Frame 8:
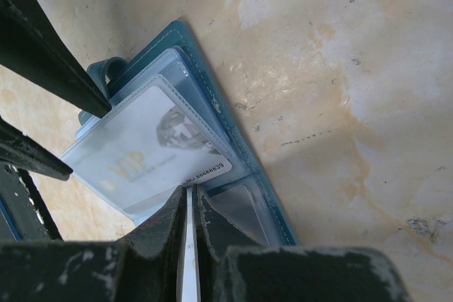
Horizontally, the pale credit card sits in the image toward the left.
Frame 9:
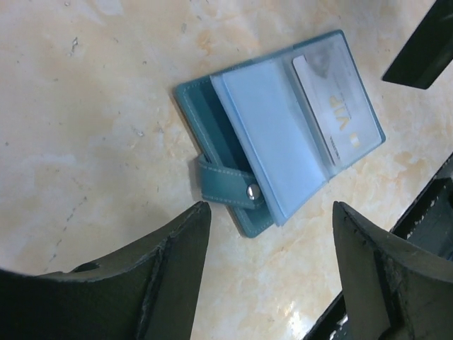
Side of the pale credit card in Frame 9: right.
